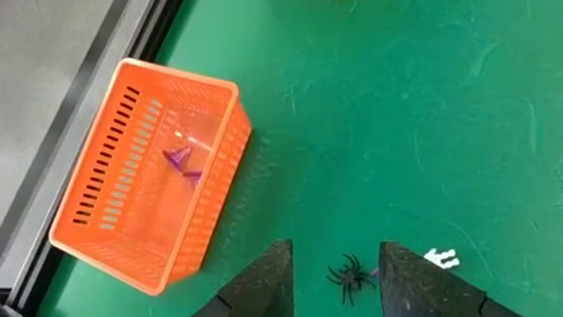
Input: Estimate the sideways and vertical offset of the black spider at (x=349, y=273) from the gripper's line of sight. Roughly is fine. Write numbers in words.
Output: Three centimetres to the right, eleven centimetres down.
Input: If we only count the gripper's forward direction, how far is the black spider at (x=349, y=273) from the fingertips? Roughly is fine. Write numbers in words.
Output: Seventeen centimetres.
